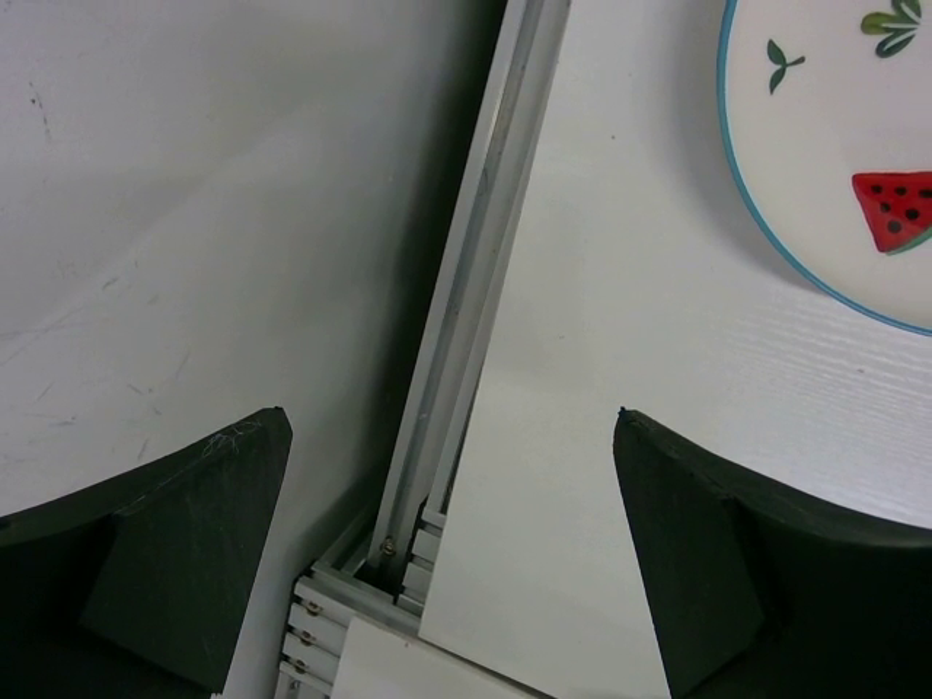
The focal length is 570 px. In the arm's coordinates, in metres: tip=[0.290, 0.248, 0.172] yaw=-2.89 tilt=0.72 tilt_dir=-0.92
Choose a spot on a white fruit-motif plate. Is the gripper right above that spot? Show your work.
White fruit-motif plate: pixel (823, 79)
Spot straight below the gripper: (556, 321)
Gap right in the image ≈ 0.109 m
Gap up in the image ≈ 0.106 m
Image right, in the arm's axes = (cos(yaw), sin(yaw)) = (cos(-2.89), sin(-2.89)) = (-0.969, -0.249)
Image up, in the arm's axes = (-sin(yaw), cos(yaw)) = (0.249, -0.969)
Move = gap right × image right + gap up × image up = 0.109 × (-0.969, -0.249) + 0.106 × (0.249, -0.969) = (-0.079, -0.130) m
Goal = tip + move = (0.290, 0.248) + (-0.079, -0.130) = (0.211, 0.118) m
Length of the move = √((-0.079)² + (-0.130)²) = 0.152 m
Lined up (within 0.02 m)? 0.152 ≥ 0.02, so no
